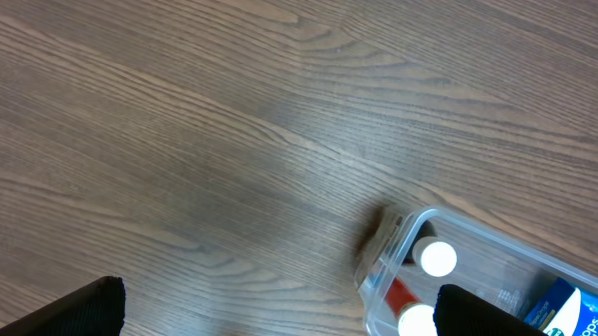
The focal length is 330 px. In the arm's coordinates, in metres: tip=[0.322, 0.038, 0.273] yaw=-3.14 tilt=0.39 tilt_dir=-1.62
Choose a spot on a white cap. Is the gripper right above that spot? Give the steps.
White cap: pixel (434, 255)
Where the gripper would land: (272, 195)
Gap right in the image ~ 0.132 m
Gap up in the image ~ -0.036 m
Image right, in the arm's axes = (cos(yaw), sin(yaw)) = (cos(-3.14), sin(-3.14)) = (-1.000, -0.002)
Image up, in the arm's axes = (-sin(yaw), cos(yaw)) = (0.002, -1.000)
Move = gap right * image right + gap up * image up = 0.132 * (-1.000, -0.002) + (-0.036) * (0.002, -1.000) = (-0.132, 0.036) m
New position = tip + move = (0.322, 0.038) + (-0.132, 0.036) = (0.190, 0.074) m
Distance to move = sqrt((-0.132)**2 + 0.036**2) = 0.137 m
Lined up (within 0.02 m)? 0.137 >= 0.02, so no
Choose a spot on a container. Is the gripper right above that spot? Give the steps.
Container: pixel (503, 271)
Where the gripper would land: (272, 195)
Gap right in the image ~ 0.277 m
Gap up in the image ~ -0.088 m
Image right, in the arm's axes = (cos(yaw), sin(yaw)) = (cos(-3.14), sin(-3.14)) = (-1.000, -0.002)
Image up, in the arm's axes = (-sin(yaw), cos(yaw)) = (0.002, -1.000)
Move = gap right * image right + gap up * image up = 0.277 * (-1.000, -0.002) + (-0.088) * (0.002, -1.000) = (-0.277, 0.087) m
New position = tip + move = (0.322, 0.038) + (-0.277, 0.087) = (0.045, 0.125) m
Distance to move = sqrt((-0.277)**2 + 0.087**2) = 0.290 m
Lined up (within 0.02 m)? 0.290 >= 0.02, so no
